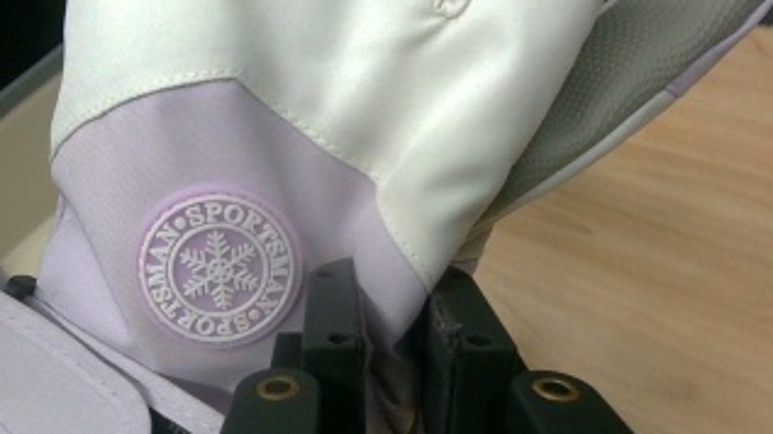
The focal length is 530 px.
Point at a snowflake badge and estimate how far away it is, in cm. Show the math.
Position in the image: (218, 252)
Edges: (140, 268), (296, 268)
Apparent size = 296 − 140 = 156 px
True size ≈ 2.6 cm
Distance = focal length × true size ÷ apparent size = 530 × 2.6 ÷ 156 = 8.8 cm
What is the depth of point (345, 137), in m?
0.088
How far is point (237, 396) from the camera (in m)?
0.069
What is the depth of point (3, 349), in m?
0.089
